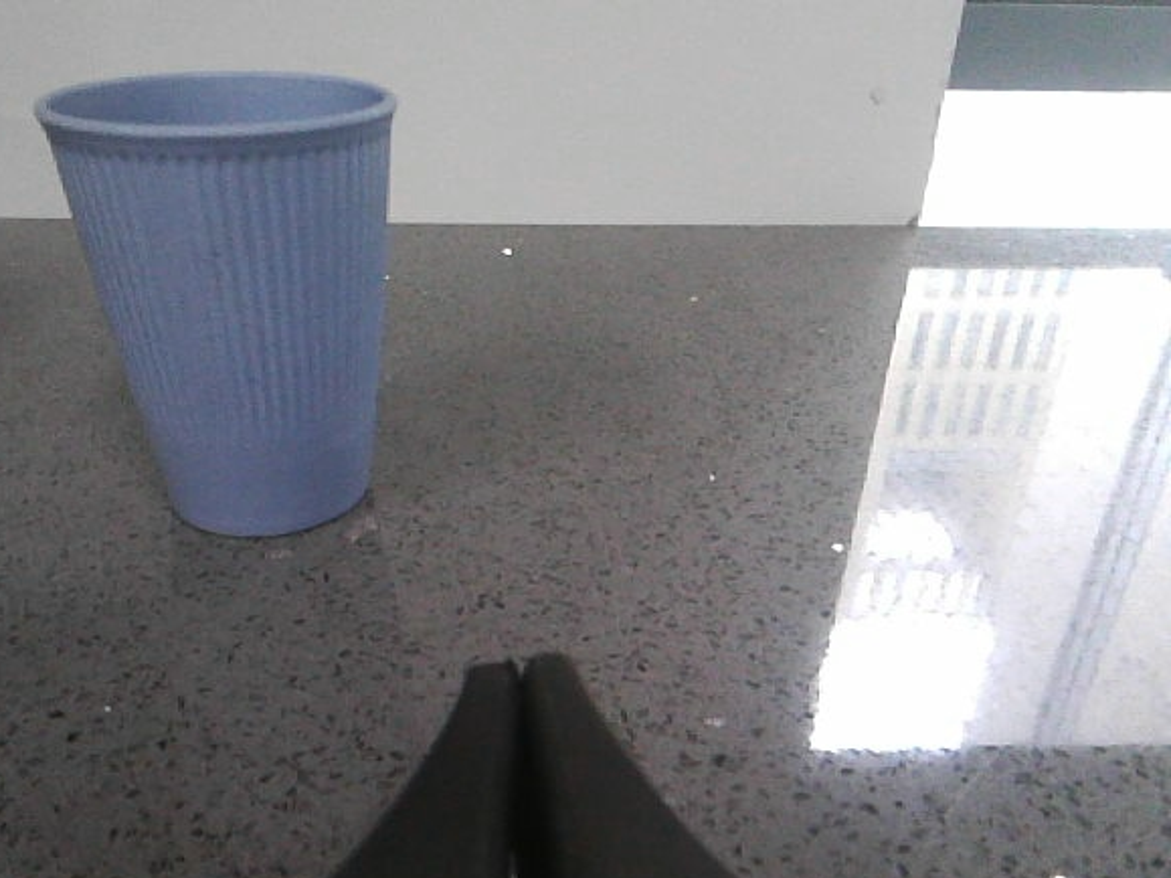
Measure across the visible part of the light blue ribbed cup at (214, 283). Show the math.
Actual size ~ 12.0 cm
Edge pixels: (214, 73), (214, 531)
Size in the image = 531 - 73 = 458 px
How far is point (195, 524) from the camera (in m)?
0.27
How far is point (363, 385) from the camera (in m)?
0.26
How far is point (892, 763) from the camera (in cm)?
20.2
